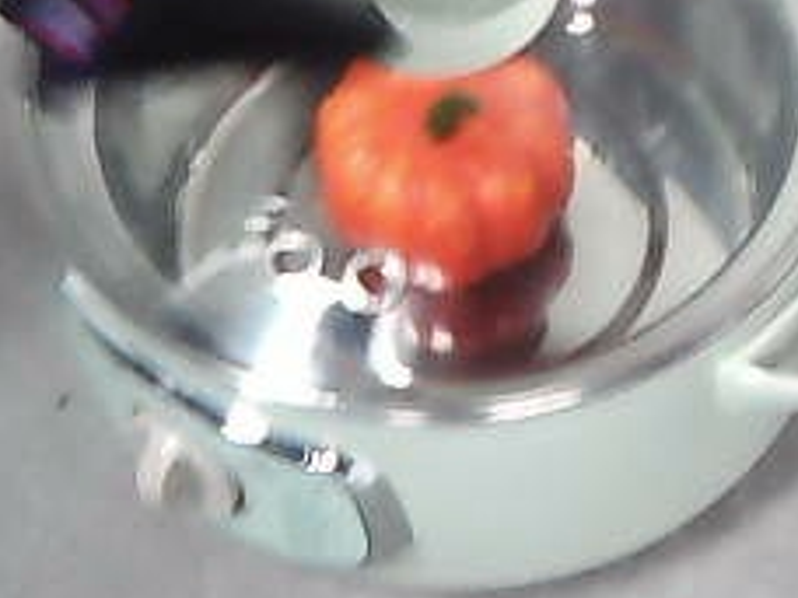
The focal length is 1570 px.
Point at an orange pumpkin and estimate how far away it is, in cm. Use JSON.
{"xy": [442, 169], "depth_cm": 47.0}
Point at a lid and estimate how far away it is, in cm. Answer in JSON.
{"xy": [701, 36], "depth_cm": 51.6}
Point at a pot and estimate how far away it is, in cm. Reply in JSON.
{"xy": [519, 428], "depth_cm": 39.7}
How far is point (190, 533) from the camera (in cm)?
52.0
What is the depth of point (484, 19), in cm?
41.0
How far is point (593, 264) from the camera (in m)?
0.540
